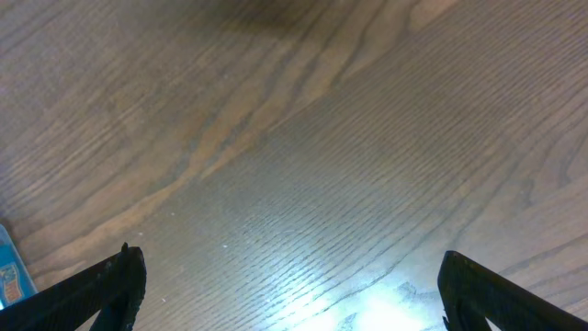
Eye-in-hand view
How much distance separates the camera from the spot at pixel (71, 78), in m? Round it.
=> 0.27 m
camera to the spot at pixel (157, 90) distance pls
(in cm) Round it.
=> 26 cm
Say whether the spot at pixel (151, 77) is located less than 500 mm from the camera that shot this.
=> Yes
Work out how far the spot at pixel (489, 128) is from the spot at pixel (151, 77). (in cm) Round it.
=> 30 cm
